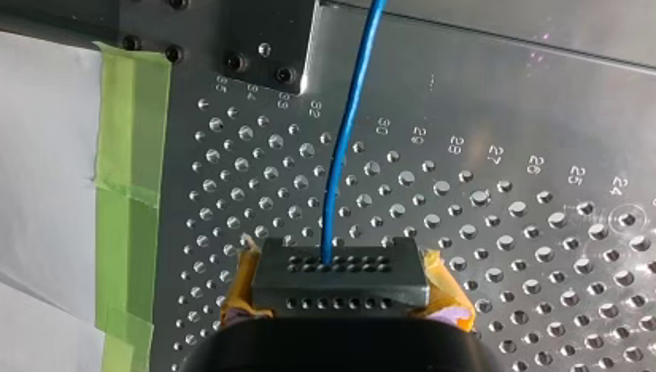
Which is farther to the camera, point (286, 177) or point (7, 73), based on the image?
point (7, 73)

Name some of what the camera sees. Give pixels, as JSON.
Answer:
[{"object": "thin blue cable", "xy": [339, 155]}]

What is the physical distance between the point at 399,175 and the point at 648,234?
0.414 feet

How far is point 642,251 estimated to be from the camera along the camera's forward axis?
239mm

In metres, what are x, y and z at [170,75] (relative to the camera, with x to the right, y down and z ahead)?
(-0.095, -0.067, 0.294)

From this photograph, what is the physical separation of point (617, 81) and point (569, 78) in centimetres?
2.0

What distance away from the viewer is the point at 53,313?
38.5 cm

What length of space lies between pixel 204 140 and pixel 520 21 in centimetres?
18.9

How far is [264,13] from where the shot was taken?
0.865 ft

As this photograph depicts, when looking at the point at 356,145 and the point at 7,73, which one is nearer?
the point at 356,145

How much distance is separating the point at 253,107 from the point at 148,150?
3.25 inches

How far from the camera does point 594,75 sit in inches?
8.88

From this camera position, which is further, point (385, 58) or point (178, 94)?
point (178, 94)

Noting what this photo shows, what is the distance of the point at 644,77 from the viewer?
21.9cm

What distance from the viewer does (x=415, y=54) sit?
24.8cm

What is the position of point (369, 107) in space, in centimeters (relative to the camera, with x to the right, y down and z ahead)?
(2.3, -4.3, 26.2)

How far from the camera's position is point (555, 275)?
257mm

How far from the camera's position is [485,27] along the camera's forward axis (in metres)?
0.235
